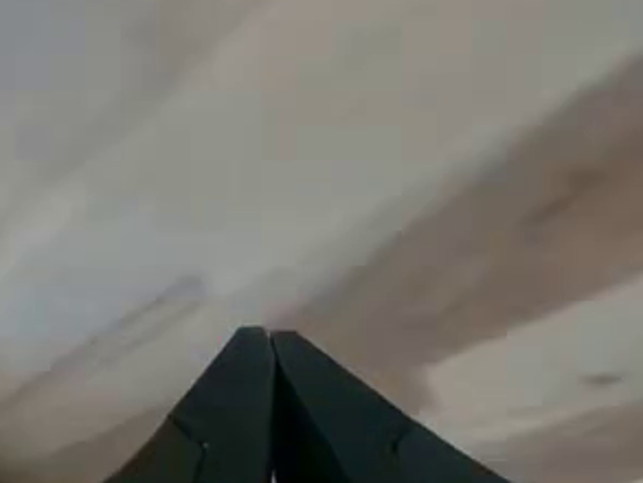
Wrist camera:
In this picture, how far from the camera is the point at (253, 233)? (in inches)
8.3
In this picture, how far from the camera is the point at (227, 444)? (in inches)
2.7
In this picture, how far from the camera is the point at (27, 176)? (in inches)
9.6
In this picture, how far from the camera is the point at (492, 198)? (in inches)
7.2
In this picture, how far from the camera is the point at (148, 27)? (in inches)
8.3
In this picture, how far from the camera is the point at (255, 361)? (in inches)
3.5
